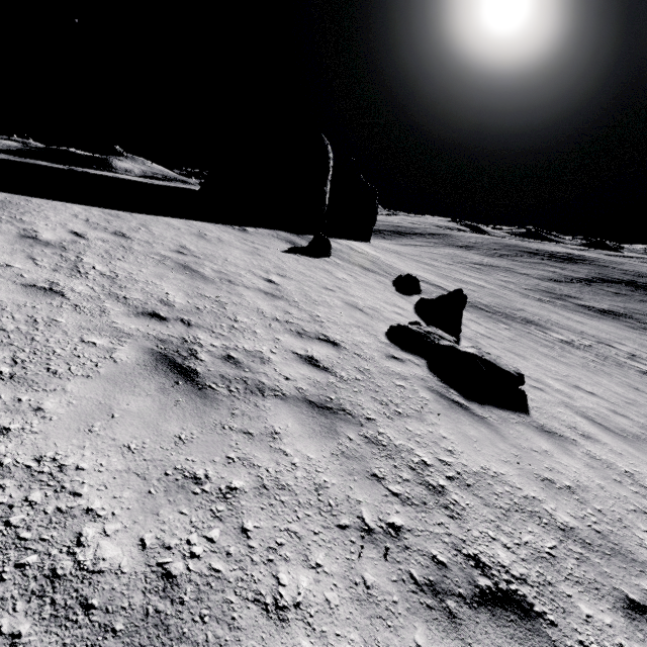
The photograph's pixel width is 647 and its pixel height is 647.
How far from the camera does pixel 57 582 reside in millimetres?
1635

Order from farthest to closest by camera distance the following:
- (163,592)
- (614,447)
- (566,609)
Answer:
1. (614,447)
2. (566,609)
3. (163,592)

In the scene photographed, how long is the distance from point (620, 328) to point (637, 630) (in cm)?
2886

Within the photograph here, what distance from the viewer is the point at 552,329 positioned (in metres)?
19.0

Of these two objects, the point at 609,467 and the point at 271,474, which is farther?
the point at 609,467

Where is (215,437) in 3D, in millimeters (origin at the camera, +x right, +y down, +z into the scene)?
(-957, 1011, 2877)

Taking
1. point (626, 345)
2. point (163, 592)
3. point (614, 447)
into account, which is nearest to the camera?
point (163, 592)

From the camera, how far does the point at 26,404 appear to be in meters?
2.54

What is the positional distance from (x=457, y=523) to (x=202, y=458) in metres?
2.29

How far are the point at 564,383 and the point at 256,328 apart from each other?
350 inches

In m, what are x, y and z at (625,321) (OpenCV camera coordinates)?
(24.21, -0.12, 25.95)

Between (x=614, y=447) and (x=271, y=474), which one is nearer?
(x=271, y=474)

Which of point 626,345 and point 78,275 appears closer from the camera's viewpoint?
point 78,275

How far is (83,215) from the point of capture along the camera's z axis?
327 inches

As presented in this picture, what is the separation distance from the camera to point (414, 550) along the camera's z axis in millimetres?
2486

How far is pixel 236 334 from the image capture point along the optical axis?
195 inches

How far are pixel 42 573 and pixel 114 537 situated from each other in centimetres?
33

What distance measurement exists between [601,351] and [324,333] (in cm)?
1777

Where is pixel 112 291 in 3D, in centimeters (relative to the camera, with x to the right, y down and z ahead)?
(-319, -48, 490)

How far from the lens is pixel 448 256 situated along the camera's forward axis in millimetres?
45656

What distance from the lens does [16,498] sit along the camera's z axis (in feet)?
6.30

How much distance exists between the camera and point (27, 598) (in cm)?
155

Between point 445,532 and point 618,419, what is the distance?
307 inches
